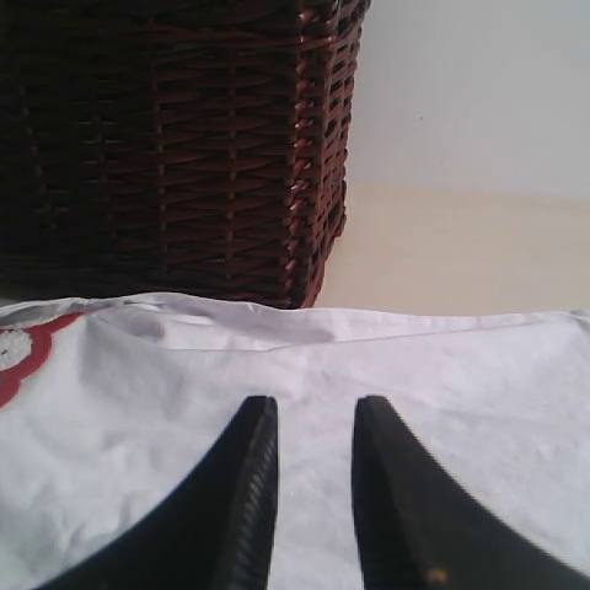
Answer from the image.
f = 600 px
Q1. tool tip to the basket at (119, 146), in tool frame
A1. 11.3 cm to the left, 1.7 cm up and 26.4 cm forward

